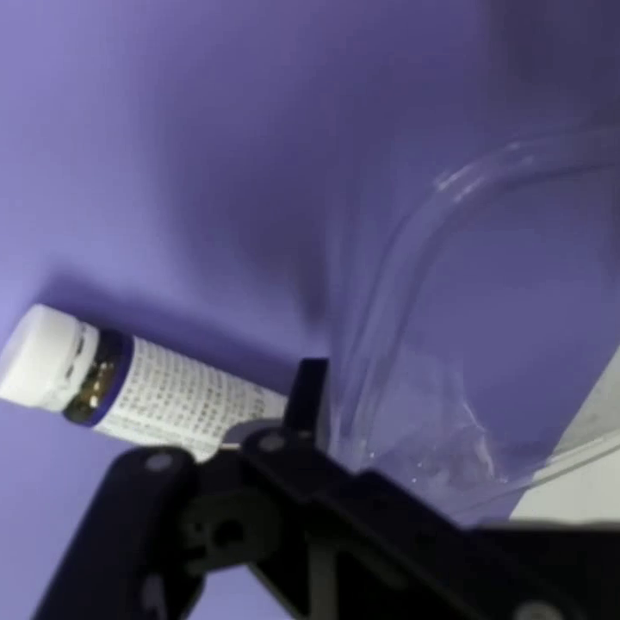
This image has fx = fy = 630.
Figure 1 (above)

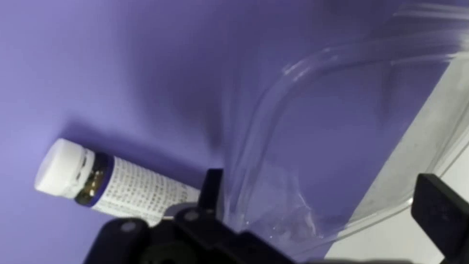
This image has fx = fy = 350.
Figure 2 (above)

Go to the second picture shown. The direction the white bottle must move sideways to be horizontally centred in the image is right.
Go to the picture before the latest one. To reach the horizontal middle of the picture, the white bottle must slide right.
